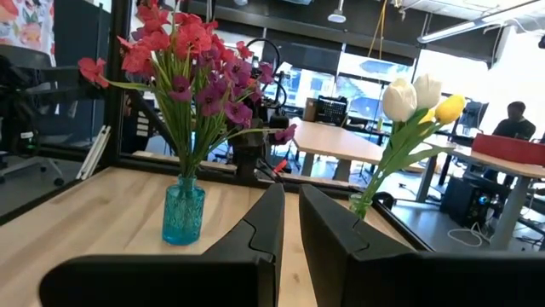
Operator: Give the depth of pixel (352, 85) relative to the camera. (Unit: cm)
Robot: 484.9
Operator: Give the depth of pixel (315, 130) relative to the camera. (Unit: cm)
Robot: 249.0
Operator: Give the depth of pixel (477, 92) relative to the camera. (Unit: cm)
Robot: 485.7
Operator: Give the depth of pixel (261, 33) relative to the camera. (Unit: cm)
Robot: 481.3
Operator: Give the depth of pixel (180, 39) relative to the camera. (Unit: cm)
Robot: 33.2
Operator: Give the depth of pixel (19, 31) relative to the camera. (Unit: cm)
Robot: 241.7
